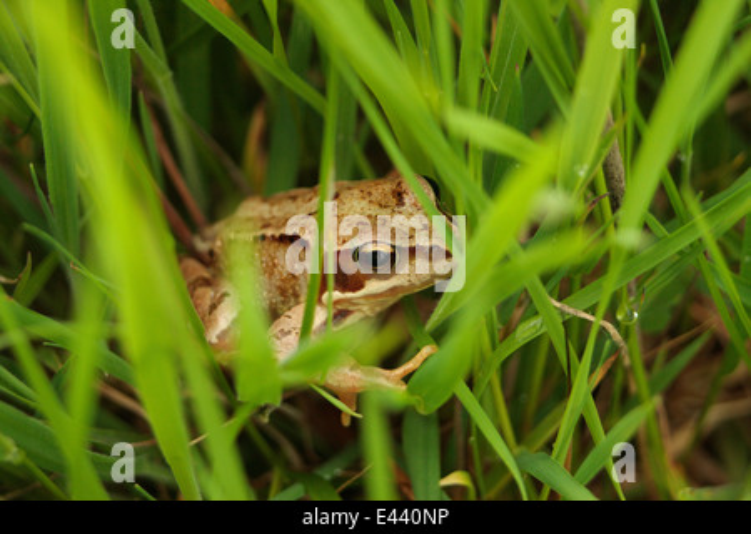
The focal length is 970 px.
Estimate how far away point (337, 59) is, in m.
0.136
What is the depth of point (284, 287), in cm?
18.5
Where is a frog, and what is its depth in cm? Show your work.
Location: (294, 286)
Edges: (191, 289), (448, 256)
Size in the image = sqrt((448 - 191)**2 + (289 - 256)**2) = 259 px
True size ~ 4.8 cm
Distance from the camera = focal length * true size / size in the image = 970 * 4.8 / 259 = 18.0 cm
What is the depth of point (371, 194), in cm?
17.1
